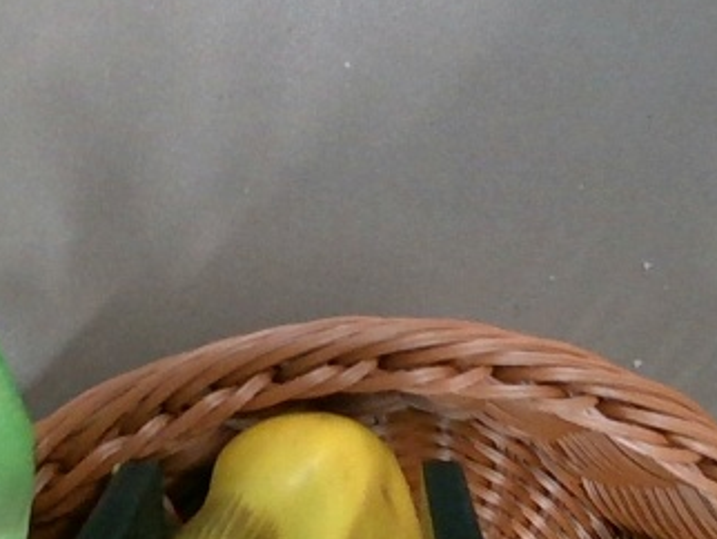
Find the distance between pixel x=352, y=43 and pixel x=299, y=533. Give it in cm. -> about 13.1cm
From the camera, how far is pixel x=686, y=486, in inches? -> about 7.8in
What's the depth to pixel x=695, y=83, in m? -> about 0.245m
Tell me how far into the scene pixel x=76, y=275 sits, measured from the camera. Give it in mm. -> about 234mm
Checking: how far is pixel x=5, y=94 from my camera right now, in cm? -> about 22.4cm
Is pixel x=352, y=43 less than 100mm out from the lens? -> no
